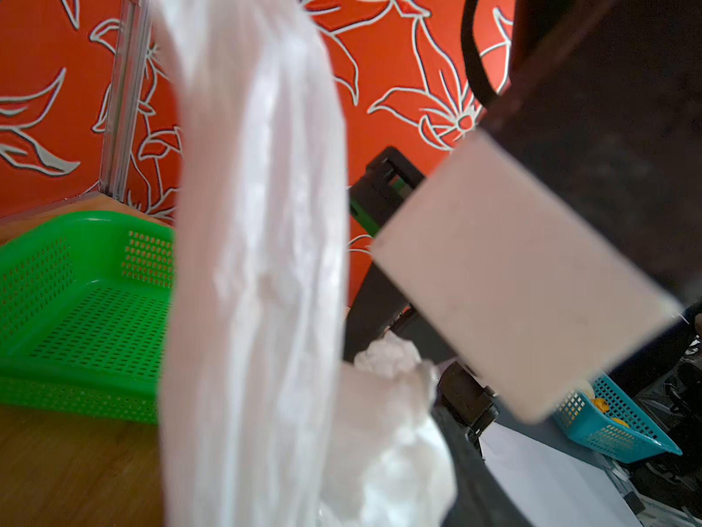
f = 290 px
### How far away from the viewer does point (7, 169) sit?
About 44.8 cm from the camera.

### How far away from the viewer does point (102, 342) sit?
About 37.4 cm from the camera.

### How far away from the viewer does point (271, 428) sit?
About 6.4 cm from the camera.

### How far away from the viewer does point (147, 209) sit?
About 69.6 cm from the camera.

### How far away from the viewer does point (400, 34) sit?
About 53.9 cm from the camera.

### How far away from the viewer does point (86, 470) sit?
About 28.1 cm from the camera.

